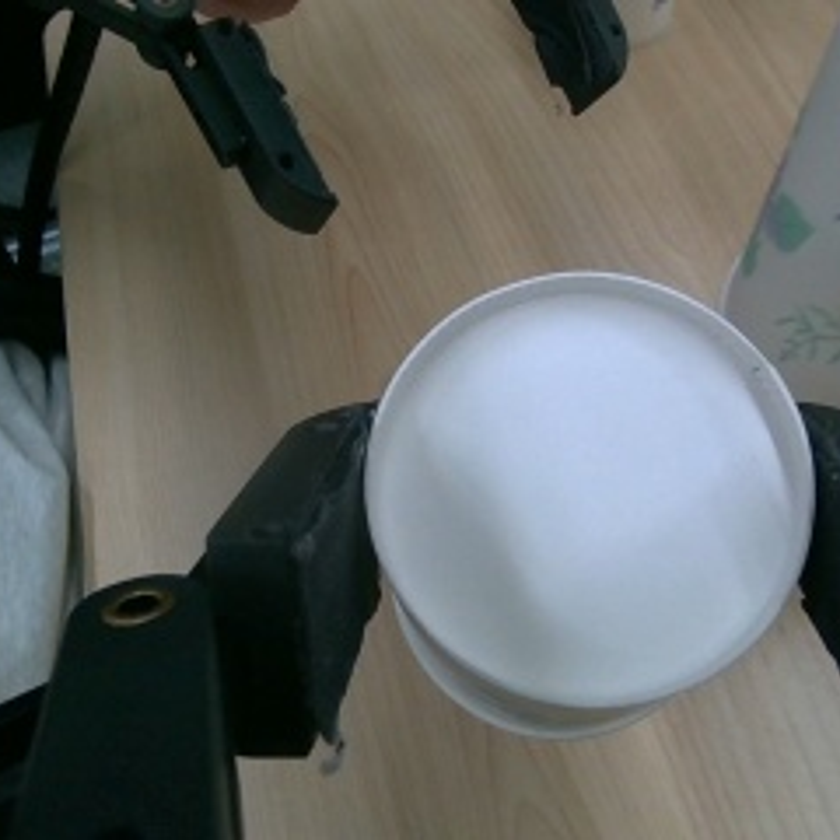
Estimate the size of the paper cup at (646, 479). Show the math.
Real span ≈ 5.1 cm
Opposite edges: (382, 567), (804, 427)
Span in the image = √((804 − 382)² + (567 − 427)²) = 445 px
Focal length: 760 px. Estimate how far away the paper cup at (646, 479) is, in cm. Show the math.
Distance = focal length × real span / span in the image = 760 × 5.1 / 445 = 8.7 cm
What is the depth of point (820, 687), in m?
0.236
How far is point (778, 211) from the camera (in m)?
0.148
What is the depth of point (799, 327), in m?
0.151
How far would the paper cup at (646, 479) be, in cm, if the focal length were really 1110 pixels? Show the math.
Distance = focal length × real span / span in the image = 1110 × 5.1 / 445 = 12.7 cm
